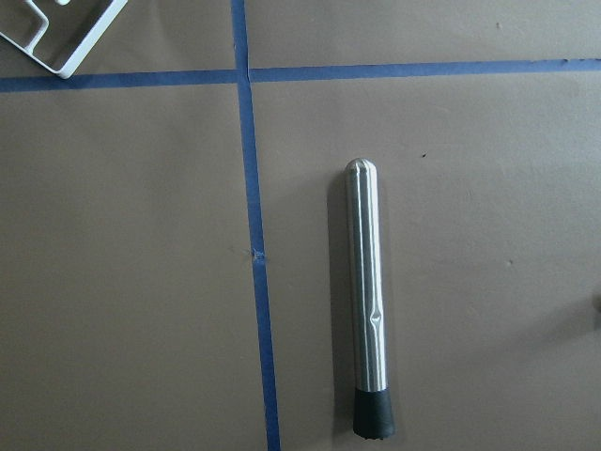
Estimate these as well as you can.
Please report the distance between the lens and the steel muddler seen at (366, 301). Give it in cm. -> approximately 32.7 cm
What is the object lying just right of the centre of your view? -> It is a metal muddler with a black end.
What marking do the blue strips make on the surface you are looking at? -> Crossing straight lines
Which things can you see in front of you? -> Muddler, blue tape lines, part of a white object
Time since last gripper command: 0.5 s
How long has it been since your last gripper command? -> It has been 0.5 seconds since my last gripper command.
